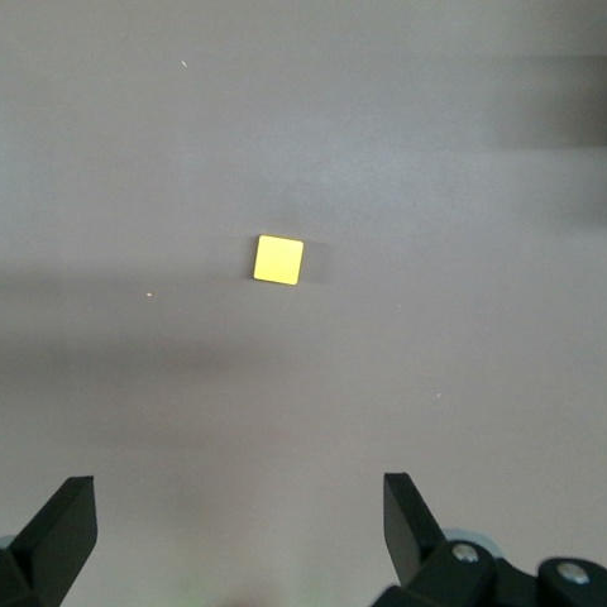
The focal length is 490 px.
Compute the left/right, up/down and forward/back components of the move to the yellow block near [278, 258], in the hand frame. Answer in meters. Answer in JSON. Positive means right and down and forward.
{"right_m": 0.02, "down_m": -0.07, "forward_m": 0.40}
